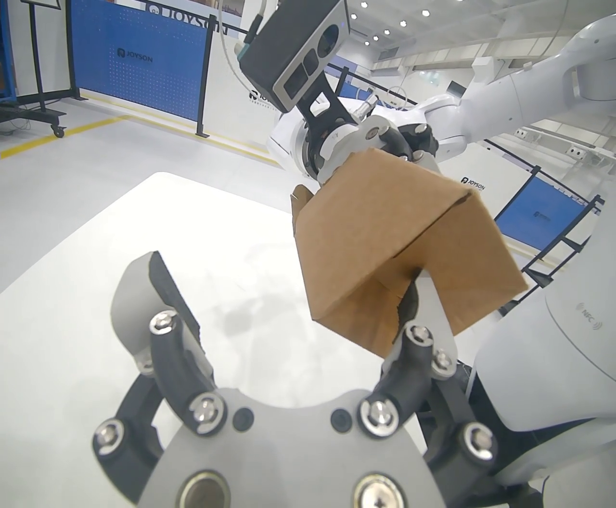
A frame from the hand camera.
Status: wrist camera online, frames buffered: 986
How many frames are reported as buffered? 986 frames
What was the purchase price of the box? The photo cannot show that.
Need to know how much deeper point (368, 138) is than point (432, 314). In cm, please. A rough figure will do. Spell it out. eight centimetres
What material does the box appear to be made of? It appears to be made of brown cardboard.
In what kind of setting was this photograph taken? It was taken in a large, brightly lit indoor hall that resembles an industrial or robotics workspace.
